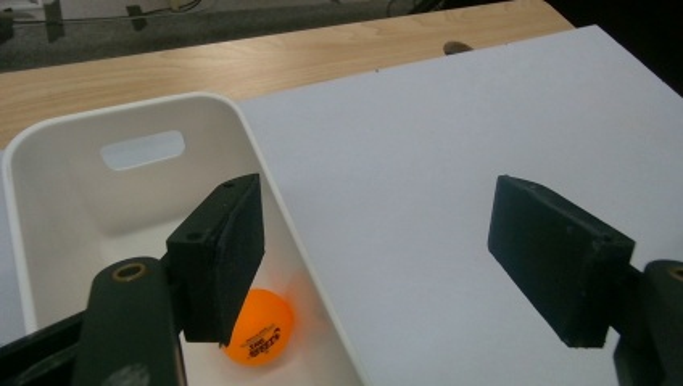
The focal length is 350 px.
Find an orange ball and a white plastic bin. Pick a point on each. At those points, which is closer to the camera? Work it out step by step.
Orange ball: at (260, 328), depth: about 19.4 cm
White plastic bin: at (57, 151), depth: about 16.3 cm
Depths: 16.3 < 19.4
Closer: white plastic bin
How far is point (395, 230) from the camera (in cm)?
27.3
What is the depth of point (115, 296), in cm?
5.9
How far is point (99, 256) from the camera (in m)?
0.212
